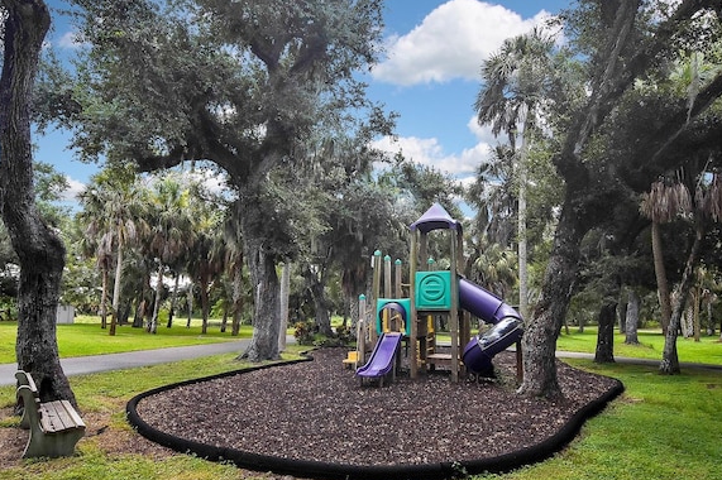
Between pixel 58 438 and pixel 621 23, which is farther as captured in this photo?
pixel 621 23

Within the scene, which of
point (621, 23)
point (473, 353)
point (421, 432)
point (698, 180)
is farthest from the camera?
point (698, 180)

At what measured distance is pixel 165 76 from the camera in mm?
12513

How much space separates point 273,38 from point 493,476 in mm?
13298

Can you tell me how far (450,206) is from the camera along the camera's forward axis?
29.2 m

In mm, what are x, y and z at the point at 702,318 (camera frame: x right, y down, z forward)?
(33762, 7815, 50618)

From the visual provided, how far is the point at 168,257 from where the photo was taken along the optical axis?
2999cm

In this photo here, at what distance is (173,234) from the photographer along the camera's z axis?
30.1 metres

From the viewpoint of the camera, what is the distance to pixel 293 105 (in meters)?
14.7

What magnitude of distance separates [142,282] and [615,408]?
117ft

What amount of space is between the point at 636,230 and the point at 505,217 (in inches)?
706

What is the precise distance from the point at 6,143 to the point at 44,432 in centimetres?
360

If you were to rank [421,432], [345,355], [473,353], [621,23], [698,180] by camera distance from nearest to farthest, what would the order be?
[421,432] < [621,23] < [473,353] < [698,180] < [345,355]

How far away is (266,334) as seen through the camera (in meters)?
15.6

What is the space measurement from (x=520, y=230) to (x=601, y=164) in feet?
25.6

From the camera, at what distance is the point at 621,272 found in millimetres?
14607

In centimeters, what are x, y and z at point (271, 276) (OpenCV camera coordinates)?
(-276, 111, 1613)

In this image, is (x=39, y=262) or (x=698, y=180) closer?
(x=39, y=262)

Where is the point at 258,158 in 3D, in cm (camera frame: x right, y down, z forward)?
(-309, -247, 1583)

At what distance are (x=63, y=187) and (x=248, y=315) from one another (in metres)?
30.4

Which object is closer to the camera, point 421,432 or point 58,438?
point 58,438

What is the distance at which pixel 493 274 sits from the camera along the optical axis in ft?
112

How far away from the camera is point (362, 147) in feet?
81.2
